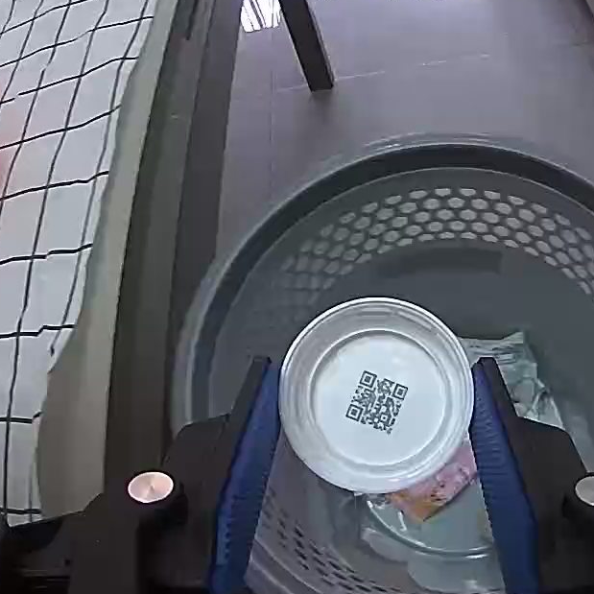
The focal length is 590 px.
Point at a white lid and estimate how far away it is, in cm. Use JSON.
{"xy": [371, 377], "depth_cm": 12.5}
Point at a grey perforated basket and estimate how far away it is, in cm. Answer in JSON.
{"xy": [484, 234], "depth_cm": 37.1}
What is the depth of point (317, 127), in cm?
128.0
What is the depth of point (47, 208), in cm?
30.9
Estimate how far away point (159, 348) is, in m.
0.31
